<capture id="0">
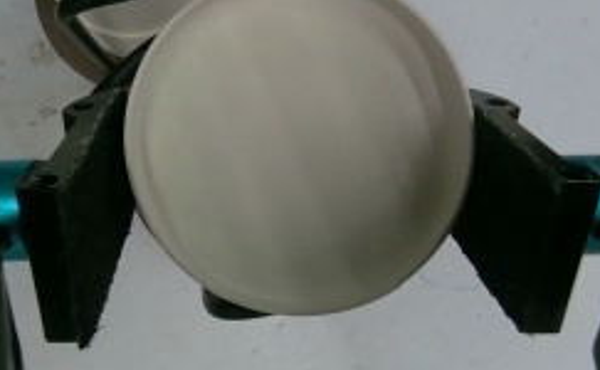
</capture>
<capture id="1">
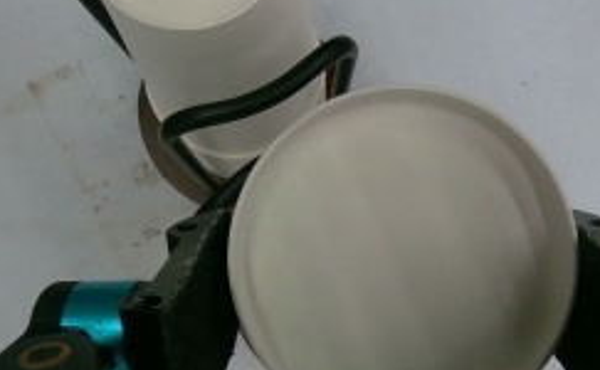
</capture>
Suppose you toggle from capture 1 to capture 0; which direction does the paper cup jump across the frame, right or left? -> left
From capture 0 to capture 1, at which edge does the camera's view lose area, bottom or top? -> bottom
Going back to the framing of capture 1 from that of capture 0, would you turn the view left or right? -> left
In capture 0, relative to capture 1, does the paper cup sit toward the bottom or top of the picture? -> top
